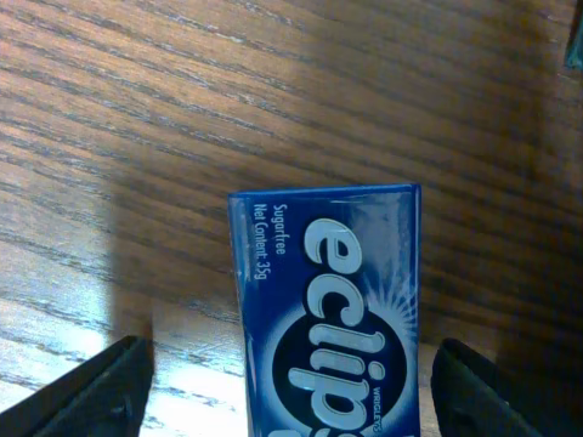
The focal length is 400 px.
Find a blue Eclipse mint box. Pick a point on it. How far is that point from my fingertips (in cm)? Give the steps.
Where the fingertips would meet: pixel (284, 359), depth ≈ 9.5 cm
Blue Eclipse mint box: pixel (327, 240), depth ≈ 7.6 cm
Ahead = object depth - fingertip depth = 7.6 - 9.5 = -1.9 cm
Right of the fingertips ≈ 0.8 cm
Down from the fingertips ≈ -3.0 cm
Distance = sqrt(ahead^2 + right^2 + down^2) = sqrt((-1.9)^2 + 0.8^2 + (-3.0)^2) = 3.6 cm
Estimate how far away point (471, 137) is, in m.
0.10
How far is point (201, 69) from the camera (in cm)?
9.2
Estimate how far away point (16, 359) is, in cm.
9.4
